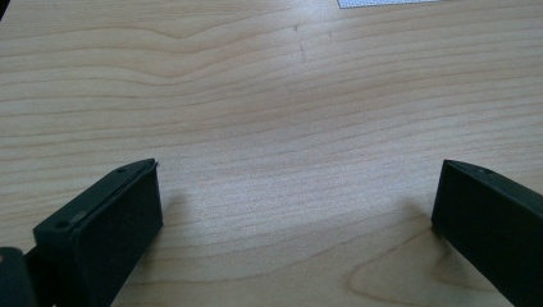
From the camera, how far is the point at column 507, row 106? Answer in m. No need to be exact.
0.12 m.
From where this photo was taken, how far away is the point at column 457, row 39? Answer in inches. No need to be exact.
5 in.
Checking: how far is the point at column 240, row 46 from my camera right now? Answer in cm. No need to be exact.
13 cm.
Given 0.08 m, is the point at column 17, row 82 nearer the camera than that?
No.
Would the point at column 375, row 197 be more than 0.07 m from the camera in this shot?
Yes.
